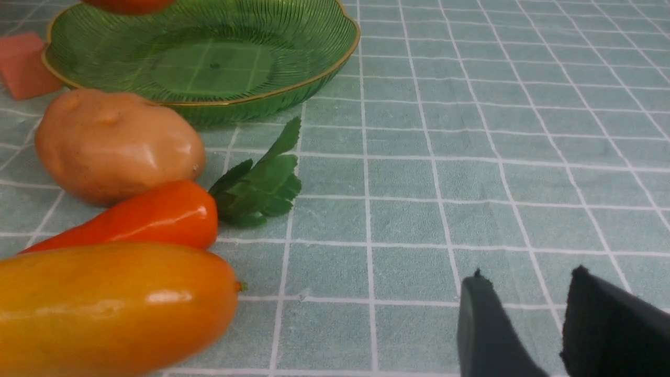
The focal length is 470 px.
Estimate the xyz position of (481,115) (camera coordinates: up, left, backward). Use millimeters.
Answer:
(66, -109, -382)

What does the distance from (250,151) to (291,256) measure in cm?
10.3

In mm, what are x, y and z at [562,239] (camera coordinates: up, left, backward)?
(-25, -130, -287)

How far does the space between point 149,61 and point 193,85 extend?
0.194ft

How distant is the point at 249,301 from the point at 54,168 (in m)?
0.137

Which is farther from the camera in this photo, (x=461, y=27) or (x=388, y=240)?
(x=461, y=27)

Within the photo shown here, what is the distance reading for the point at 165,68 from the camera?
0.419 meters

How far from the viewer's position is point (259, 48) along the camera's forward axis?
0.452 m

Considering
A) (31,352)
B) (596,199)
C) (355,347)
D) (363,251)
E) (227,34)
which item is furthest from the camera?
(227,34)

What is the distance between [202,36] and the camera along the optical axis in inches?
18.15

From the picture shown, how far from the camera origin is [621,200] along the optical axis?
313mm

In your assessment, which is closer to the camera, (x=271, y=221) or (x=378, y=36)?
(x=271, y=221)

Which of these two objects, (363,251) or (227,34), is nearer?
(363,251)

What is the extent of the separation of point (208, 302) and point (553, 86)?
1.156ft

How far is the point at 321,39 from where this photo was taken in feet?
1.418

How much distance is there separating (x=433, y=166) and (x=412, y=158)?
1.6 centimetres

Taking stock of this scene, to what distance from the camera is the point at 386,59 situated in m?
0.448

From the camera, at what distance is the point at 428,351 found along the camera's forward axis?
0.232 metres

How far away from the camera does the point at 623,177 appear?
33.1 centimetres

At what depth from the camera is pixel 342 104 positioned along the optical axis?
389mm

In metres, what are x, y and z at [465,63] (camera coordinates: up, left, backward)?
(0.126, -0.112, -0.445)

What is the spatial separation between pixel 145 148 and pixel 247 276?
9.2cm

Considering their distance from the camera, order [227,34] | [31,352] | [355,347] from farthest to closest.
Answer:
[227,34] > [355,347] > [31,352]
